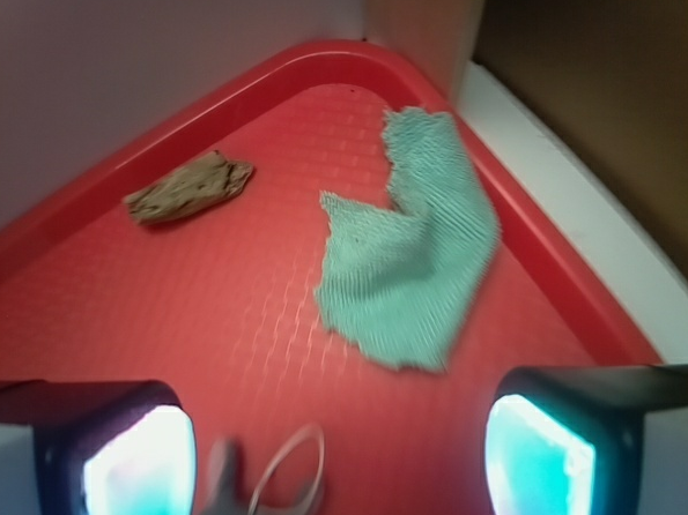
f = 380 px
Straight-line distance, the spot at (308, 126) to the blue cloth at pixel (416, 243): 9.5 centimeters.
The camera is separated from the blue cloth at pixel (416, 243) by 16.2 centimeters.
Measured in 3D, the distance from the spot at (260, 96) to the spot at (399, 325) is 14.5 centimeters.
